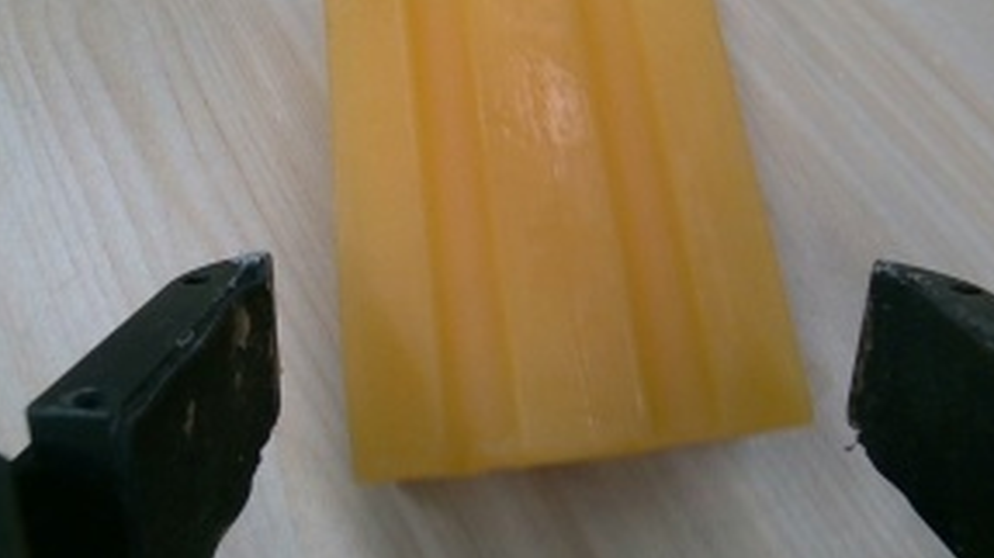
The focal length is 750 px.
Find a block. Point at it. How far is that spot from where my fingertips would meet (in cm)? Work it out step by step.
Where the fingertips would meet: pixel (549, 296), depth ≈ 11.2 cm
Block: pixel (555, 171), depth ≈ 12.7 cm
Forward = object depth - fingertip depth = 12.7 - 11.2 = 1.5 cm
Right of the fingertips ≈ 0.2 cm
Down from the fingertips ≈ -2.0 cm
Straight-line distance = √(forward² + right² + down²) = √(1.5² + 0.2² + (-2.0)²) = 2.5 cm
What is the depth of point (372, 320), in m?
0.120
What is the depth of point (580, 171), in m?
0.127
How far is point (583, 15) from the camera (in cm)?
13.7
